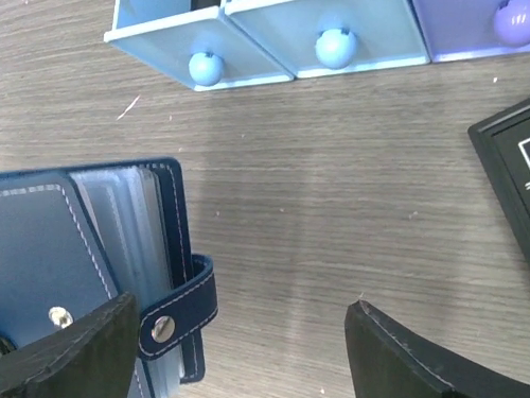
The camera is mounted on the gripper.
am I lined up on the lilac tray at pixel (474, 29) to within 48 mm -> No.
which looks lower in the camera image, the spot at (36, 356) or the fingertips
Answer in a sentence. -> In the camera image, the spot at (36, 356) appears lower than the fingertips.
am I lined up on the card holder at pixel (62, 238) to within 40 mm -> No.
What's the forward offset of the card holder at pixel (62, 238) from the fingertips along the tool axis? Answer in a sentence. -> The approach-axis offset between the TCP and the card holder at pixel (62, 238) is 1.2 cm.
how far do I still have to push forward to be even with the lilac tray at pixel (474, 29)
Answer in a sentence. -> Moving straight along its axis, the tool tip reaches the level of the lilac tray at pixel (474, 29) after 11.7 cm.
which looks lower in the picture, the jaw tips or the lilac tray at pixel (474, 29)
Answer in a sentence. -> In the picture, the jaw tips appear lower than the lilac tray at pixel (474, 29).
